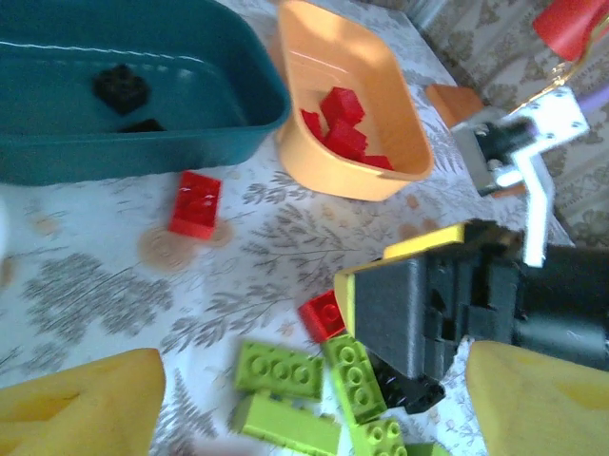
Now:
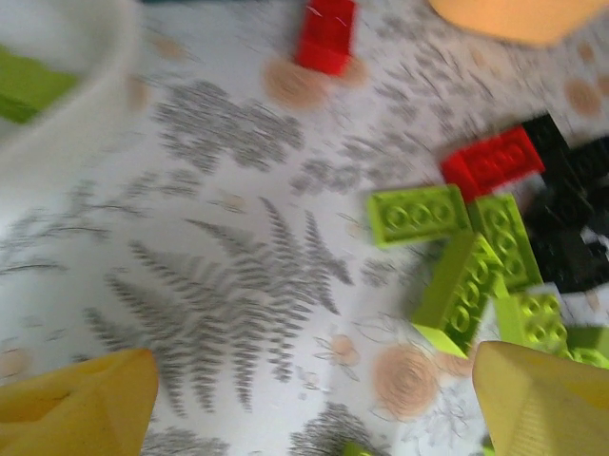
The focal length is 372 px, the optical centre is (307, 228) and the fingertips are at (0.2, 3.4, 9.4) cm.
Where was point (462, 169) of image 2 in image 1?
[313, 316]
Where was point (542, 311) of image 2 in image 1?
[386, 436]
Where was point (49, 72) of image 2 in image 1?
out of view
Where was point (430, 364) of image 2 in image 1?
out of view
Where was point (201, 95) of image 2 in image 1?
[75, 267]
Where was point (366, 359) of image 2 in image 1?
out of view
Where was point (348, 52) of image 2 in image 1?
[215, 219]
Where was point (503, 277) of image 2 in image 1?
[353, 411]
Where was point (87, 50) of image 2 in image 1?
out of view
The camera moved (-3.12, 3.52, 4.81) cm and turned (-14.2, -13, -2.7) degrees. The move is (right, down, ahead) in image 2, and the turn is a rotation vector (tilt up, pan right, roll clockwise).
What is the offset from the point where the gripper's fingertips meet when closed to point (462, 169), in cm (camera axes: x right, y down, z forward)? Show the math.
In image 1: (313, 316)
Lens distortion: small
Corrected for the turn = (313, 316) rotated by (14.2, 13, 2.7) degrees = (396, 225)
Parallax in x = 396 - 462 = -66 px
Pixels from centre = 396 - 307 = 89 px
Depth = (focal length * move right - pixels from centre * move ahead) / parallax = (372 * (-3.12) - 89 * 4.81) / (-66) = (-1160.64 - 428.09) / (-66) = -1588.73 / (-66) = 24.1 cm
Right of the camera = (x - centre x) * depth / focal length = (462 - 307) * 24.1 / 372 = 10.0 cm
Down from the camera = (y - centre y) * depth / focal length = (169 - 228) * 24.1 / 372 = -3.8 cm
Offset = (right, down, depth) - fingertips = (10.0, -3.8, 24.1) - (0.2, 3.4, 9.4) = (9.8, -7.2, 14.7) cm
Between the fingers? no
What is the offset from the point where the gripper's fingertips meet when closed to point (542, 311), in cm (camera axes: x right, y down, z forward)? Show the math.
In image 1: (386, 436)
Lens distortion: small
Corrected for the turn = (386, 436) rotated by (14.2, 13, 2.7) degrees = (459, 343)
Parallax in x = 459 - 542 = -83 px
Pixels from centre = 459 - 307 = 152 px
Depth = (focal length * move right - pixels from centre * move ahead) / parallax = (372 * (-3.12) - 152 * 4.81) / (-83) = (-1160.64 - 731.12) / (-83) = -1891.76 / (-83) = 22.8 cm
Right of the camera ≈ 14.6 cm
Down from the camera ≈ 5.1 cm
Offset = (right, down, depth) - fingertips = (14.6, 5.1, 22.8) - (0.2, 3.4, 9.4) = (14.4, 1.7, 13.4) cm
Between the fingers? no
